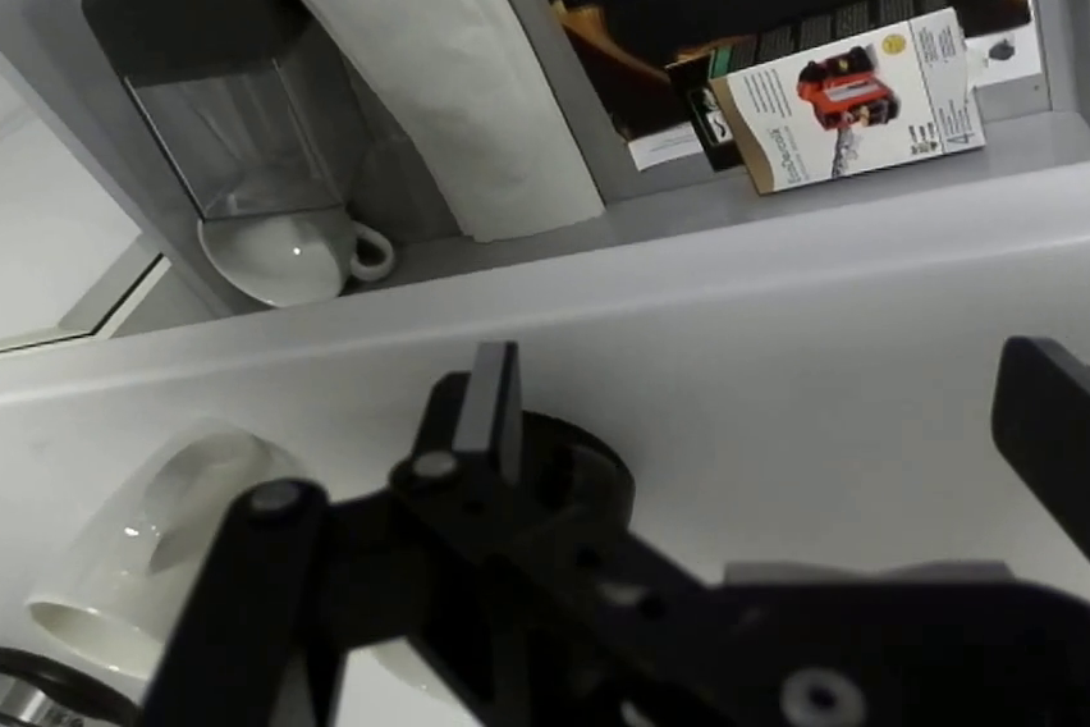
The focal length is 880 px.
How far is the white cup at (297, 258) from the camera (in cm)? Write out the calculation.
True size: about 12.0 cm
Edges: (214, 267), (393, 249)
Size in pixels = sqrt((393 - 214)^2 + (267 - 249)^2) = 180 px
Distance from the camera = focal length * true size / size in pixels = 880 * 12.0 / 180 = 58.7 cm
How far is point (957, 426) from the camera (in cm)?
30.6
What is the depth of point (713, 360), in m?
0.314
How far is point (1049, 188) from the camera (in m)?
0.262
